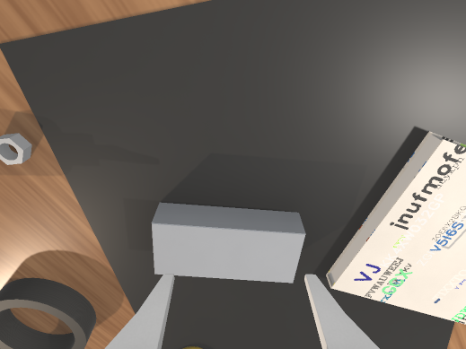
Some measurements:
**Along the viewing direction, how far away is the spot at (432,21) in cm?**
Approx. 17.3 cm

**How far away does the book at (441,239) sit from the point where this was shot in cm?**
Approx. 23.2 cm

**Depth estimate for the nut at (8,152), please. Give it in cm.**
Approx. 21.1 cm

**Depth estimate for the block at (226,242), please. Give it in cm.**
Approx. 21.9 cm

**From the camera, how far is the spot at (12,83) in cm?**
Approx. 19.2 cm

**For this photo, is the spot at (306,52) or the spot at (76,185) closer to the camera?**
The spot at (306,52)

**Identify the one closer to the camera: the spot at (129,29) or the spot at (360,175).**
The spot at (129,29)

